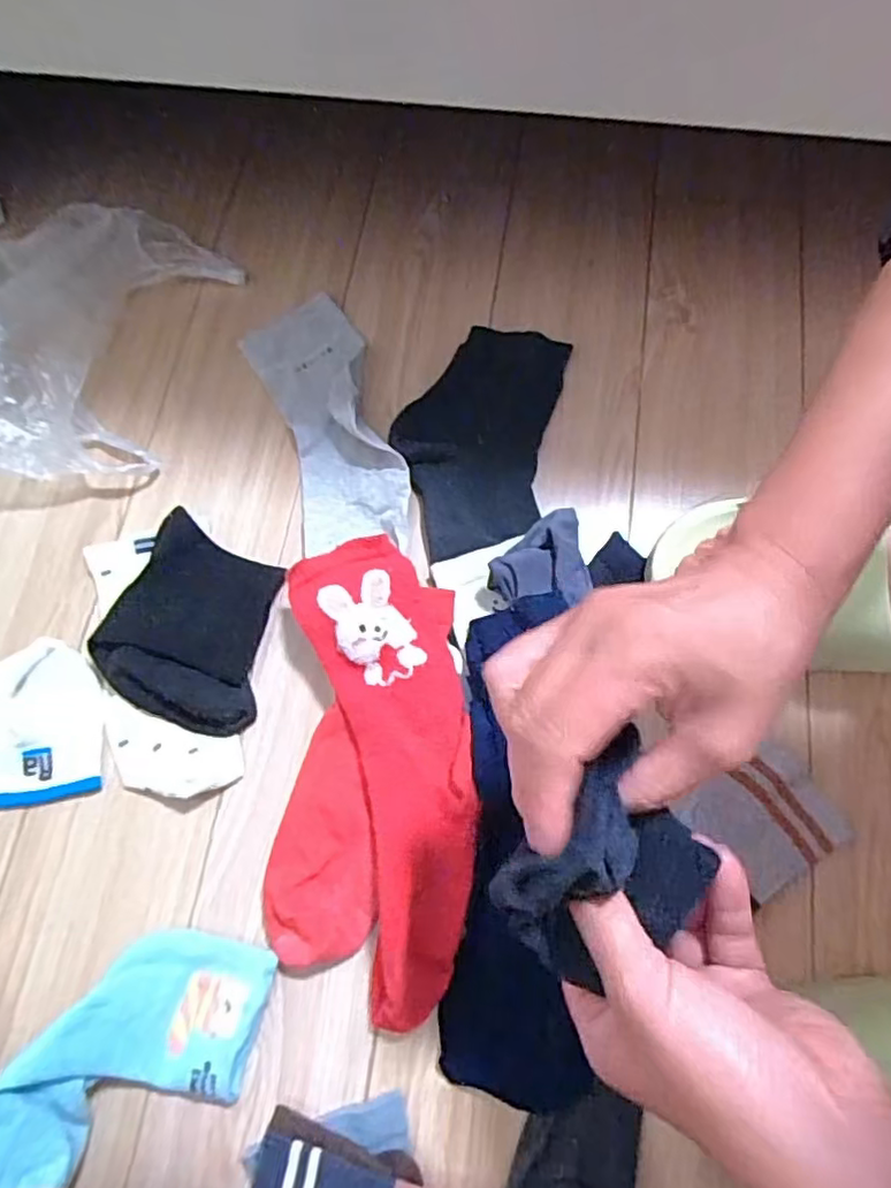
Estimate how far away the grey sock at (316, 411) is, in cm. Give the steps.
Edge pixels: (326, 295), (404, 552)
True span ~ 20.2 cm
Span in the image = sqrt((404 - 326)**2 + (552 - 295)**2) = 269 px
Focal length ~ 690 px
Depth = focal length * true span / span in the image = 690 * 20.2 / 269 = 51.8 cm
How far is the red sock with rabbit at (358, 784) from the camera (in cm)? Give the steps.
Edge pixels: (407, 559), (370, 1020)
True span ~ 28.7 cm
Span in the image = sqrt((407 - 370)**2 + (1020 - 559)**2) = 462 px
Depth = focal length * true span / span in the image = 690 * 28.7 / 462 = 42.9 cm
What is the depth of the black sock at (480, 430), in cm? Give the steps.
Edge pixels: (479, 326), (431, 565)
True span ~ 18.4 cm
Span in the image = sqrt((479 - 431)**2 + (565 - 326)**2) = 244 px
Depth = focal length * true span / span in the image = 690 * 18.4 / 244 = 52.0 cm
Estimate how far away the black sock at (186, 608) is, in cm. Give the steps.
Edge pixels: (245, 559), (149, 715)
True span ~ 12.4 cm
Span in the image = sqrt((245 - 149)**2 + (715 - 559)**2) = 183 px
Depth = focal length * true span / span in the image = 690 * 12.4 / 183 = 46.8 cm
